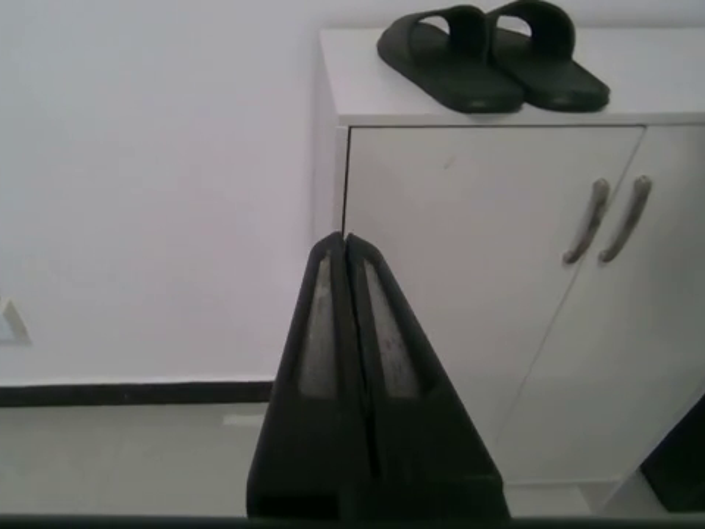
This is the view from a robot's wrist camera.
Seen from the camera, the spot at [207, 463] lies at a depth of 33.2 in.
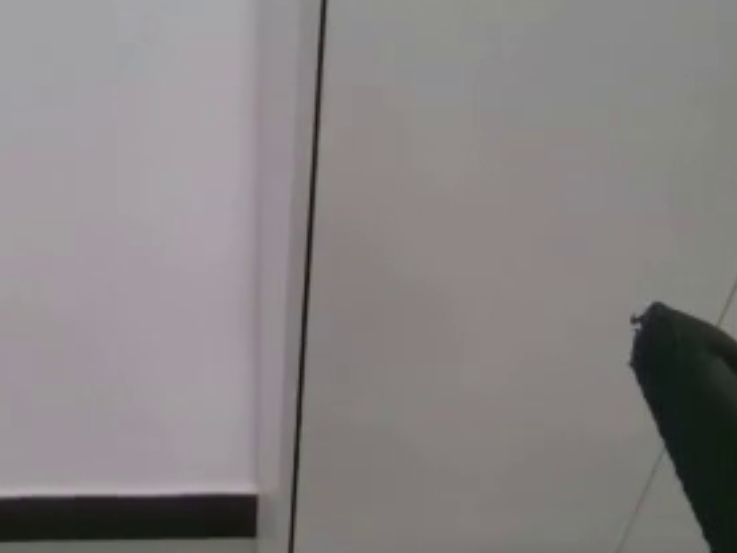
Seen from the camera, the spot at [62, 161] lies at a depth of 25.5 in.
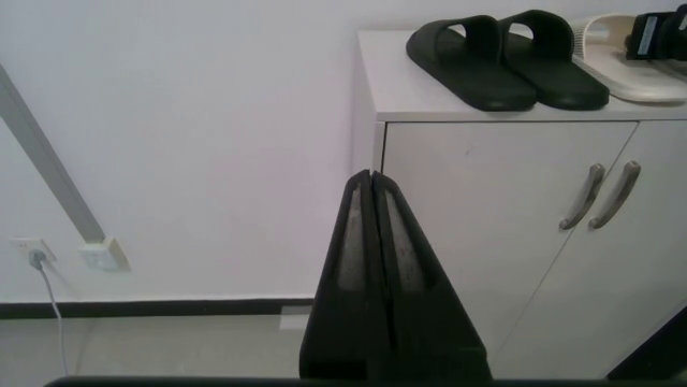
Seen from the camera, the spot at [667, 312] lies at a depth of 20.4 in.
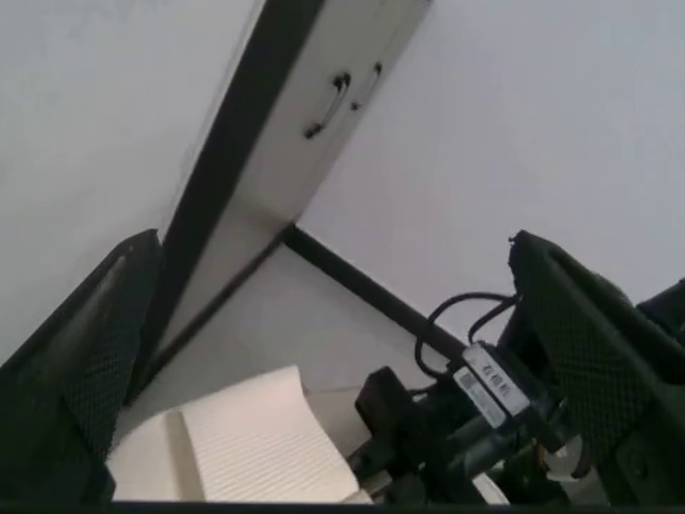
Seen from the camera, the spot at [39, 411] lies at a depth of 2.7 in.
